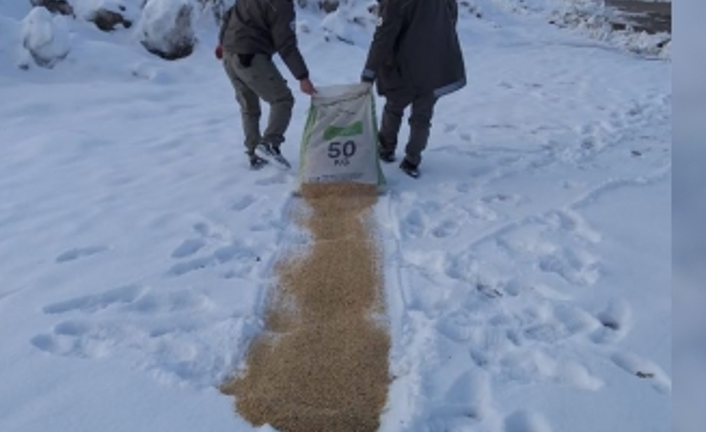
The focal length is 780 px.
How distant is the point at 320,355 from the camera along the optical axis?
276 centimetres

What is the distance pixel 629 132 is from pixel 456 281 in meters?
3.13

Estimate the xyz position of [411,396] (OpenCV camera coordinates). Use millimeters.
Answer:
(177, 551, 2466)

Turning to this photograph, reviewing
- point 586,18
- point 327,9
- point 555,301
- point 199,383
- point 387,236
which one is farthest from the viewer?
point 586,18

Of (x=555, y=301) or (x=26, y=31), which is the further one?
(x=26, y=31)

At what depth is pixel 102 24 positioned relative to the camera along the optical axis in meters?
8.71

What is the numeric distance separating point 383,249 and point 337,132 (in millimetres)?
996

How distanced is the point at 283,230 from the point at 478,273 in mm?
1023

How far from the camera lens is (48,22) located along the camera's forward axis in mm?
7472

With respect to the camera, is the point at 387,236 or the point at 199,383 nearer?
the point at 199,383

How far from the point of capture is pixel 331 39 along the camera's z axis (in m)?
10.0

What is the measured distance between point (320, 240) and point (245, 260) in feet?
1.40

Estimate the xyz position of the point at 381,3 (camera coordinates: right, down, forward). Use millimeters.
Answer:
(166, -1268, 4539)

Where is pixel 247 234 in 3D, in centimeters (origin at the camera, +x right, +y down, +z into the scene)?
(-52, 8, 380)

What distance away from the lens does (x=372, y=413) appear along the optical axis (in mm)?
2414

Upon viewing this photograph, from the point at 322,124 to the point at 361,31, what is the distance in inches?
256

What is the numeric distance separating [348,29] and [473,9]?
405cm

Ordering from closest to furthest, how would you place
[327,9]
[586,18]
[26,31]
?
[26,31], [327,9], [586,18]

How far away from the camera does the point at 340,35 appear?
10145 mm

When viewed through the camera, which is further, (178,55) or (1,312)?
(178,55)

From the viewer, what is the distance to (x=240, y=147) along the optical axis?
529 cm

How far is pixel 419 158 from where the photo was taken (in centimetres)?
480

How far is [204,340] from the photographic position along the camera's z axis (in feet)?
9.15
